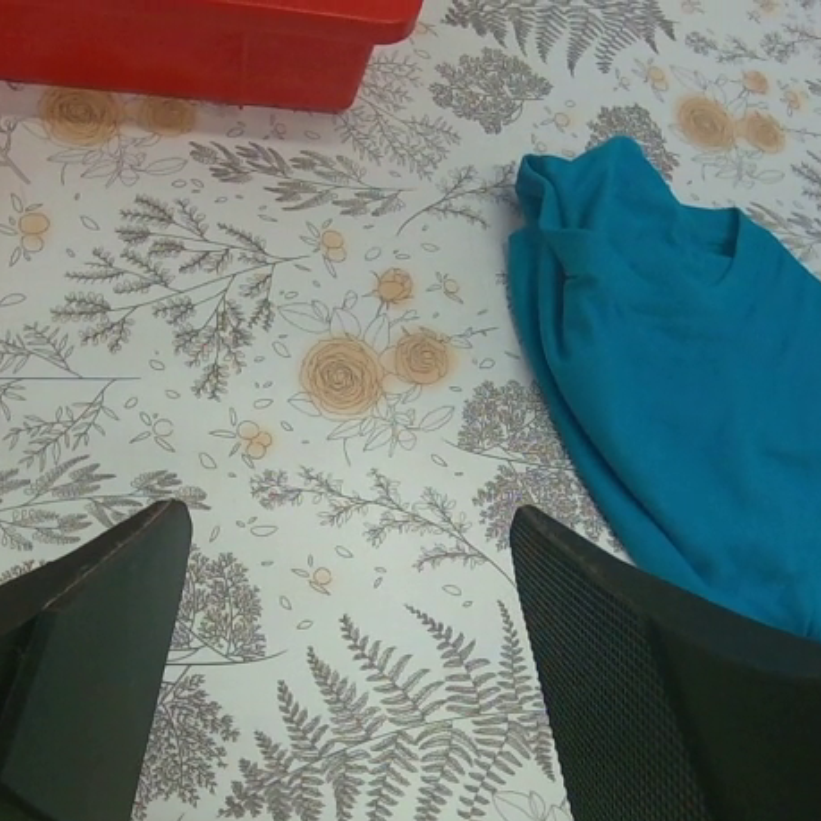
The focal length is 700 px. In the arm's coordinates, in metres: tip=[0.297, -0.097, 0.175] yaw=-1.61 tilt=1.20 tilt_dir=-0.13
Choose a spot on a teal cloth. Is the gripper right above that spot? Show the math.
Teal cloth: pixel (748, 430)
Spot straight below the gripper: (261, 591)
Error right in the picture ≈ 0.224 m
Error up in the picture ≈ 0.078 m
Picture right, in the arm's axes = (cos(yaw), sin(yaw)) = (cos(-1.61), sin(-1.61)) = (-0.039, -0.999)
Picture up, in the arm's axes = (-sin(yaw), cos(yaw)) = (0.999, -0.039)
Move = error right · picture right + error up · picture up = 0.224 · (-0.039, -0.999) + 0.078 · (0.999, -0.039) = (0.069, -0.227) m
New position = tip + move = (0.297, -0.097) + (0.069, -0.227) = (0.366, -0.324) m
Length of the move = √(0.069² + (-0.227)²) = 0.237 m
Lined up (within 0.02 m)? 0.237 ≥ 0.02, so no
